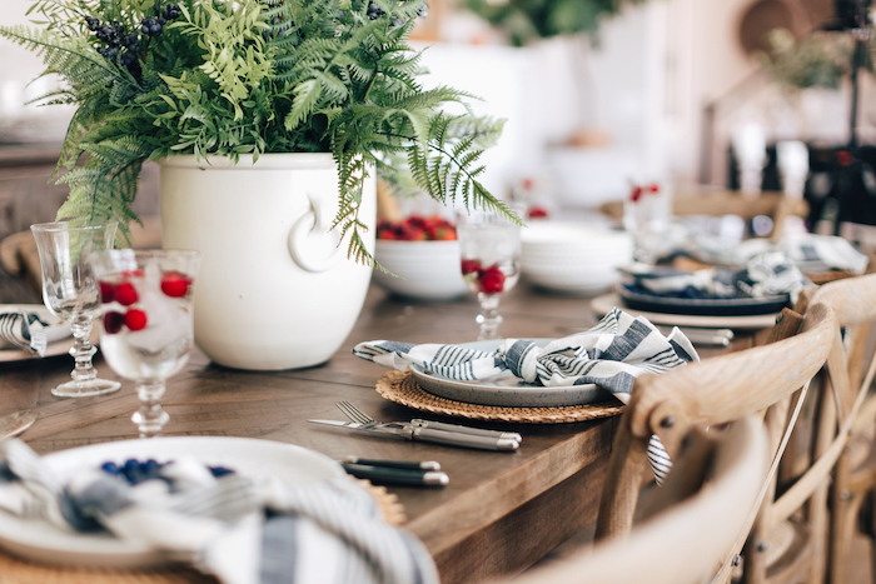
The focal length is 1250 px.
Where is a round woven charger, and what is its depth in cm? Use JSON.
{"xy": [477, 412], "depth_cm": 135.4}
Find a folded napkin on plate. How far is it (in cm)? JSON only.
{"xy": [551, 360], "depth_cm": 144.2}
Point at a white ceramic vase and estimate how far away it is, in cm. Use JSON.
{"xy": [265, 256], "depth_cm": 152.8}
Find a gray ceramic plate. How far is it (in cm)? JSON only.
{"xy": [506, 389], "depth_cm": 135.9}
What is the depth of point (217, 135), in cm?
147.1
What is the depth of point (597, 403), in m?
1.393
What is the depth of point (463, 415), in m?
1.346
